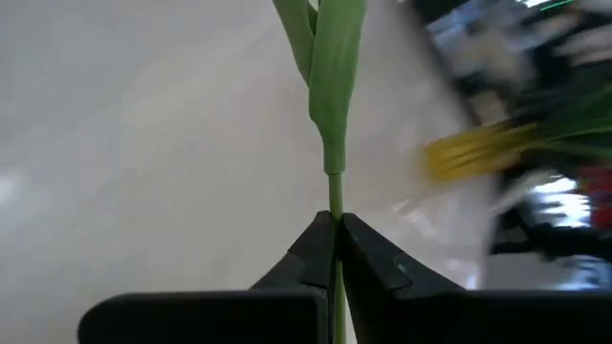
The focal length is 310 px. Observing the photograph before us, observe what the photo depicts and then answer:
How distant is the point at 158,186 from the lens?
187 millimetres

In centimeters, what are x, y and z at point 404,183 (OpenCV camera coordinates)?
(10.8, 1.0, 35.3)

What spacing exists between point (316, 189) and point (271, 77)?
10.0 centimetres

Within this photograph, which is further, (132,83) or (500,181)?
(500,181)

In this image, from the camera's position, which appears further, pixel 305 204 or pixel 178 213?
pixel 305 204

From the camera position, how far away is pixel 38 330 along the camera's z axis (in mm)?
145

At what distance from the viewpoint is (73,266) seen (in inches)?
6.14

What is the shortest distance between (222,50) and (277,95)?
0.177 ft

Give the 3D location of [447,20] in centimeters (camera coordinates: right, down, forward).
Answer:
(22.2, -24.9, 49.4)

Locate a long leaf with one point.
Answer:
(334,57)

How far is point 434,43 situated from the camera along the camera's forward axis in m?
0.46

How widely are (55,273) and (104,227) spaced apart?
29mm

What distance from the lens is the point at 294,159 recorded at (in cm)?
25.7

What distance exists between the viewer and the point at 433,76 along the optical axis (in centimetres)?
43.8

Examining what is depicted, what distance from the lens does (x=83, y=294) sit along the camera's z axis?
157mm

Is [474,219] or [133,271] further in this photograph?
[474,219]

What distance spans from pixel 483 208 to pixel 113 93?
1.646 feet

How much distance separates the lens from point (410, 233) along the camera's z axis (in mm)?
347
